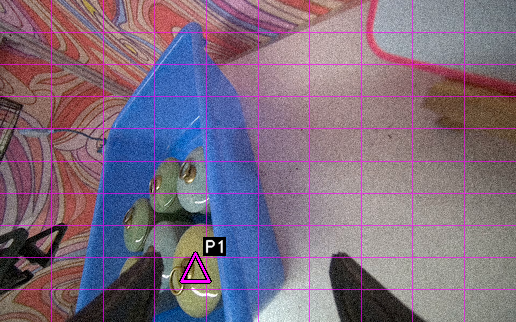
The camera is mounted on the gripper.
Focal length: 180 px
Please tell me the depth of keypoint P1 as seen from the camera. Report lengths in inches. 7.1 in.
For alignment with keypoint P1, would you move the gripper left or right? Left.
